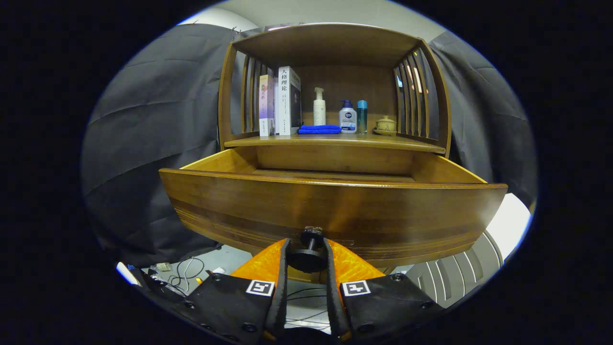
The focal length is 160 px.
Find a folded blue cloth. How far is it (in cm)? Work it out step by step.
Position in the image: (319, 128)
Opposite edges: (298, 129), (341, 129)
Apparent size = 341 - 298 = 43 px
Real size ~ 13.9 cm
Distance from the camera = focal length * real size / apparent size = 160 * 13.9 / 43 = 51.7 cm
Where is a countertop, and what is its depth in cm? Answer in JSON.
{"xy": [335, 141], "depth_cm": 30.7}
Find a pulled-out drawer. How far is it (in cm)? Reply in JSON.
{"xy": [331, 211], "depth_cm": 14.1}
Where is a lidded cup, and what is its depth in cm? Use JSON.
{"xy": [385, 124], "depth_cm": 48.7}
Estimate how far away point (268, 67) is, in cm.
51.0
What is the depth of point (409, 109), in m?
0.418
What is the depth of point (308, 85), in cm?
56.7
